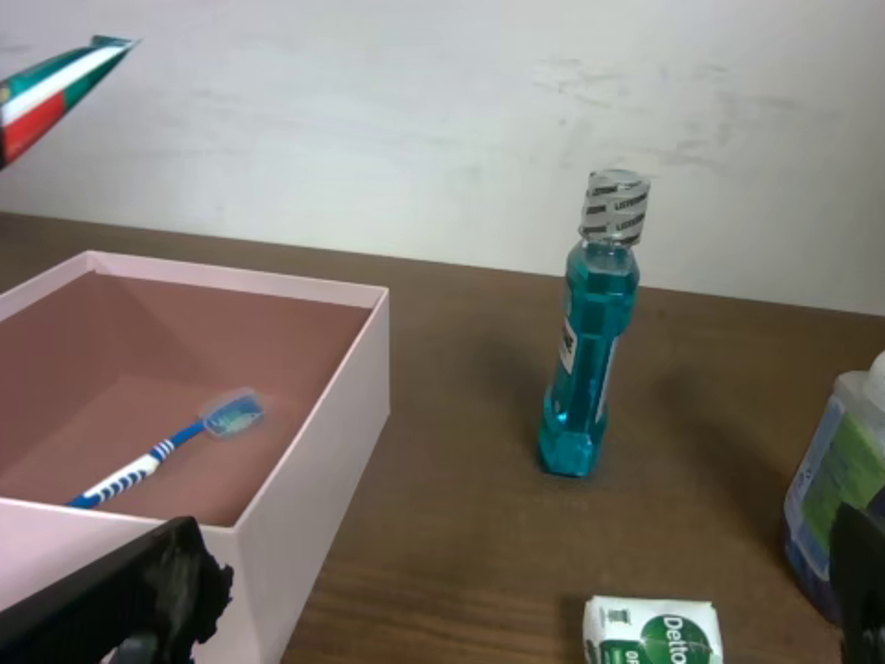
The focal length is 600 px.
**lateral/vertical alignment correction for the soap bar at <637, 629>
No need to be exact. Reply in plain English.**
Move 2 in to the right and 5 in down.

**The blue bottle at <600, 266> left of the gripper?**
no

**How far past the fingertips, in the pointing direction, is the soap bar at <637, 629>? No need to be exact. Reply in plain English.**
That'd be 4 in.

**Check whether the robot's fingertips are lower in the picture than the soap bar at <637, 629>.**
No.

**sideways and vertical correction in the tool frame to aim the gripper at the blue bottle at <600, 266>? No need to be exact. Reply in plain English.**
To line the gripper up with the blue bottle at <600, 266> in its own frame, it should move 2 in to the right and 1 in down.

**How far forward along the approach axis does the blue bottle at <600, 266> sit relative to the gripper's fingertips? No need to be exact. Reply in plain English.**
I'd say 8 in.

